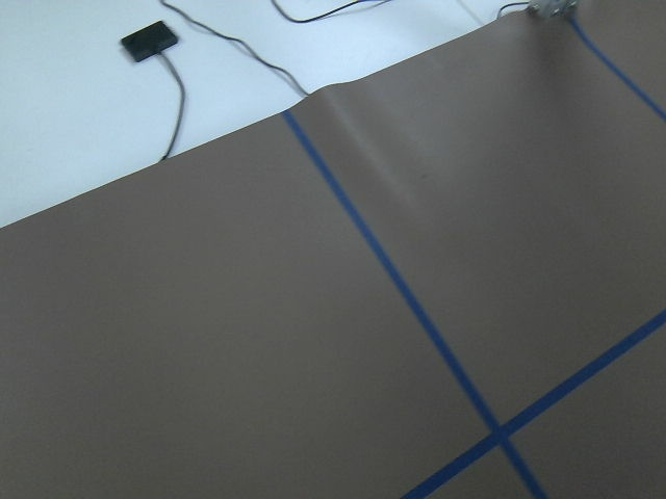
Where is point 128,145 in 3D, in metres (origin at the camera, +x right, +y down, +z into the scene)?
(-0.273, -0.143, 0.646)

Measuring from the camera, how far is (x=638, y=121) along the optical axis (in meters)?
0.57

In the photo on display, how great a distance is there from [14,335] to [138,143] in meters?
0.31

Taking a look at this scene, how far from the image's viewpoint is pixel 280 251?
0.47 metres

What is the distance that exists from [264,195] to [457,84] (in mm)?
274

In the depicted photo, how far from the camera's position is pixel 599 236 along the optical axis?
1.640 feet

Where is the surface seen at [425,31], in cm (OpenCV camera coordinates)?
(14.6, -34.8, 76.3)

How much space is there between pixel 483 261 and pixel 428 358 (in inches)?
4.58

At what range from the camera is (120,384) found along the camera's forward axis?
413 mm

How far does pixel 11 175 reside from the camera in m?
0.62

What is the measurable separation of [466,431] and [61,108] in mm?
656

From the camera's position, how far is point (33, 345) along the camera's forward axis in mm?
423

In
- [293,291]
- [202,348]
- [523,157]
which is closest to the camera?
[202,348]

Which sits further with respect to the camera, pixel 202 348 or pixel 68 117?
pixel 68 117

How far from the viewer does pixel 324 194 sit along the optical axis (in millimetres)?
504

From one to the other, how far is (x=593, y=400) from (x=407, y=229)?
22.9 cm

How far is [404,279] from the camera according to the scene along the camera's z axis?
1.536ft

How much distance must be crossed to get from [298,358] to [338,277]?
0.285 feet

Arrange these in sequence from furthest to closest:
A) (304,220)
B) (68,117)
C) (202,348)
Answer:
1. (68,117)
2. (304,220)
3. (202,348)

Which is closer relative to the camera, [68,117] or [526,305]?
[526,305]

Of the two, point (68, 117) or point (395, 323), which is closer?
point (395, 323)

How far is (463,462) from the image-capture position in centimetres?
40.0

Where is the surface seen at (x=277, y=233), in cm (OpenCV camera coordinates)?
(-5.6, -1.8, 48.3)
